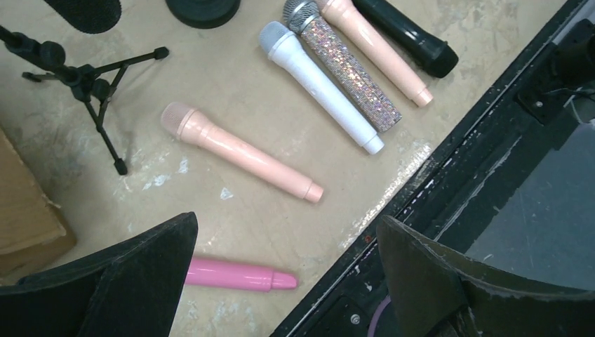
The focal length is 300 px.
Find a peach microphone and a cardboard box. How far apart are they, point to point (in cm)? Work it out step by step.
Peach microphone: pixel (184, 122), depth ≈ 37.9 cm
Cardboard box: pixel (38, 239), depth ≈ 30.0 cm
Offset in the image plane ≈ 17.4 cm
Depth offset = 37.9 - 30.0 = 7.9 cm
Straight-line distance = sqrt(offset in the image plane^2 + depth offset^2) = sqrt(17.4^2 + 7.9^2) = 19.1 cm
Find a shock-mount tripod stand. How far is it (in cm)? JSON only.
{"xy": [44, 54], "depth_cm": 26.2}
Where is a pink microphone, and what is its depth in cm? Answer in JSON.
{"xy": [358, 31], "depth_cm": 43.6}
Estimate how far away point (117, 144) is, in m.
0.412
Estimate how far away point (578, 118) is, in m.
0.494
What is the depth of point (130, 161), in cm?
41.3
